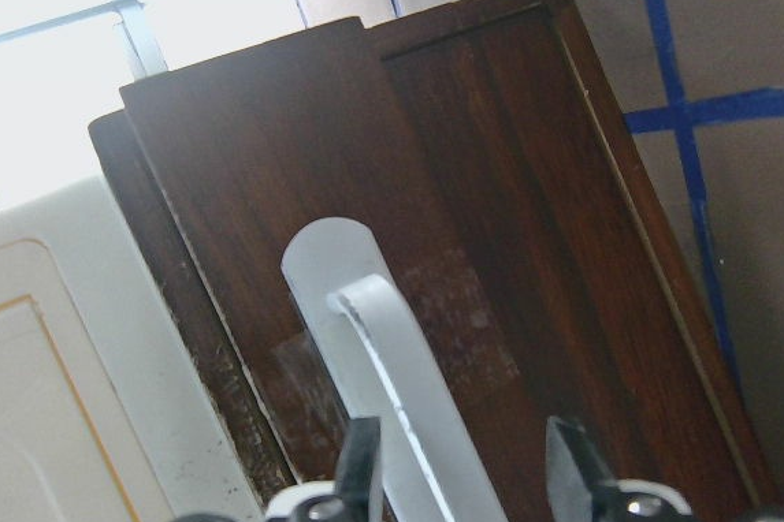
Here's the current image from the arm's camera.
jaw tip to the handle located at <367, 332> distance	36 mm
